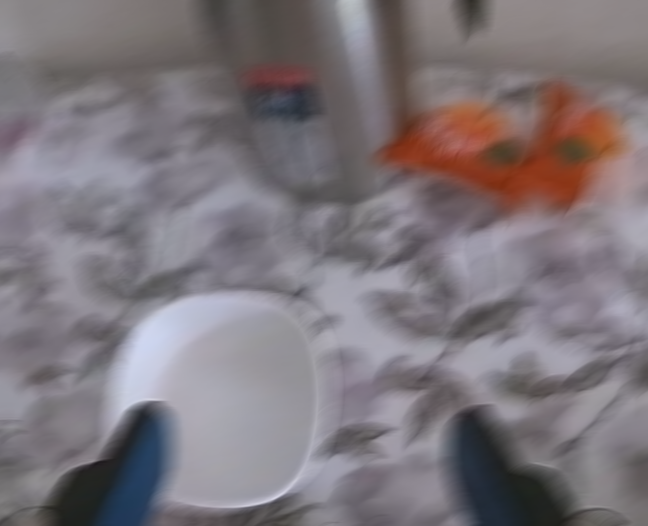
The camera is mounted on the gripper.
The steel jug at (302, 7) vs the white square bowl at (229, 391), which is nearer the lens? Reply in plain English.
Comparing how far the steel jug at (302, 7) and the white square bowl at (229, 391) are from the camera, the nearer is the steel jug.
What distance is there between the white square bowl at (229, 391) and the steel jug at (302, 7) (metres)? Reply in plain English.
The direct distance between the white square bowl at (229, 391) and the steel jug at (302, 7) works out to 0.217 m.
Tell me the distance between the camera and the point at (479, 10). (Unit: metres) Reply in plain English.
In camera coordinates, the point at (479, 10) has a depth of 0.274 m.
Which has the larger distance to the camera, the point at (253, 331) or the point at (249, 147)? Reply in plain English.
Of the point at (253, 331) and the point at (249, 147), the more distant from the viewpoint is the point at (249, 147).
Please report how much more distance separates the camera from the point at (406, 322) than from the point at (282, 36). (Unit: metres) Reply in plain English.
The point at (406, 322) is more remote from the camera than the point at (282, 36) by 0.047 m.
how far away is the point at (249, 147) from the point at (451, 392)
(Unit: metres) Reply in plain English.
A straight line from the point at (451, 392) to the point at (249, 147) would be 0.209 m long.
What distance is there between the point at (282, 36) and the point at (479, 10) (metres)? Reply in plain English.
In the real scene, the point at (282, 36) and the point at (479, 10) are separated by 0.107 m, point to point.
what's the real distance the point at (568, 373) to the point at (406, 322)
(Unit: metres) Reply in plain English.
Straight-line distance, the point at (568, 373) to the point at (406, 322): 0.101 m.
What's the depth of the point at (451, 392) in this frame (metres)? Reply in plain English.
From the lens, the point at (451, 392) is about 0.302 m away.
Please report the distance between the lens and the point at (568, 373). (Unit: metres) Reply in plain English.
The z-distance from the camera to the point at (568, 373) is 0.297 m.
